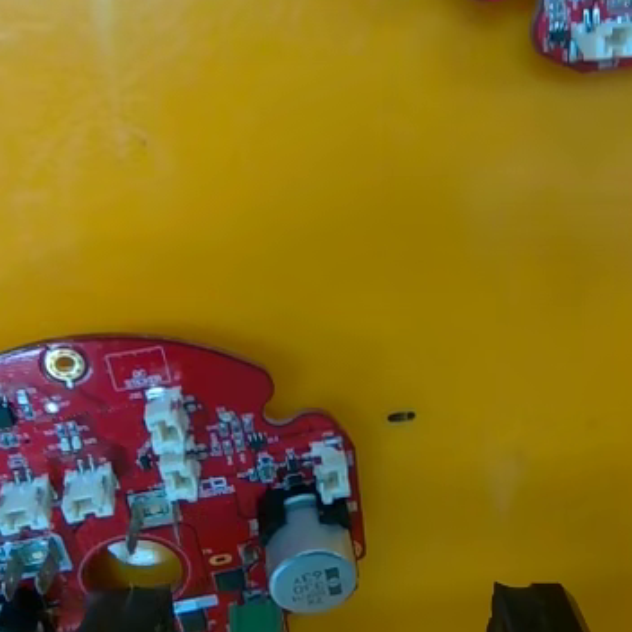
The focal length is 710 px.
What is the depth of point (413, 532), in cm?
15.4
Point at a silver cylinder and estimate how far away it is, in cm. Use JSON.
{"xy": [306, 562], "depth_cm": 12.2}
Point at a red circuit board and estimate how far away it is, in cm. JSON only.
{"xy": [237, 455], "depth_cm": 13.0}
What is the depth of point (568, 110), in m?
0.132
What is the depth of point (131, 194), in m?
0.124
